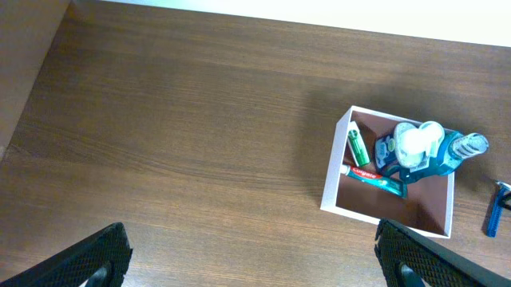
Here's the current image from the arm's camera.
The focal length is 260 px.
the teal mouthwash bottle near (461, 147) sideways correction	0.30 m right
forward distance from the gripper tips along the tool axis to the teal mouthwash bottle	0.27 m
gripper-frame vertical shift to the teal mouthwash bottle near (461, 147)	0.10 m down
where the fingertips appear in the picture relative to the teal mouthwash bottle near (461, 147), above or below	below
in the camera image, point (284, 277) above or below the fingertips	below
